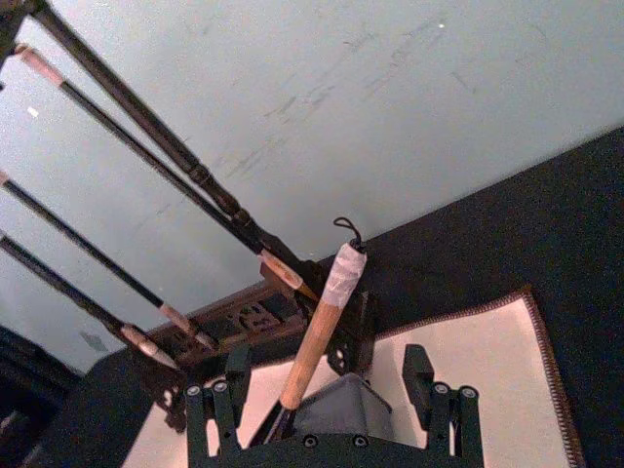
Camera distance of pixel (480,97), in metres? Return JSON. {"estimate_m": 0.334}
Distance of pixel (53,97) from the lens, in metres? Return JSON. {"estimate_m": 0.438}
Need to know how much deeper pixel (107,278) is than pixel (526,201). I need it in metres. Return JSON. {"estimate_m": 0.332}
